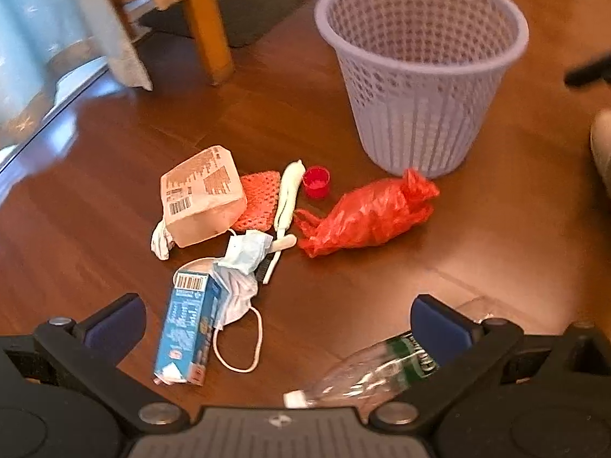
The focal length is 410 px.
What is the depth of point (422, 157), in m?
0.477
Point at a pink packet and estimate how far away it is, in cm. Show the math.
Location: (201, 193)
Opposite edges: (162, 209), (241, 182)
Apparent size = sqrt((241 - 162)**2 + (209 - 182)**2) = 83 px
True size ~ 9.8 cm
Distance = focal length * true size / apparent size = 410 * 9.8 / 83 = 48.4 cm
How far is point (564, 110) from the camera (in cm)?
55.6
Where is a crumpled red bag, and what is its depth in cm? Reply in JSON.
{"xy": [365, 213], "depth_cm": 44.7}
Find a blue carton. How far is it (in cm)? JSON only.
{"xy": [187, 326], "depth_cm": 40.8}
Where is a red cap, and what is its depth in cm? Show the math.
Location: (316, 183)
Opposite edges: (316, 166), (316, 200)
Apparent size = 200 - 166 = 34 px
True size ~ 4.5 cm
Distance = focal length * true size / apparent size = 410 * 4.5 / 34 = 54.3 cm
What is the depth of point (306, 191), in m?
0.547
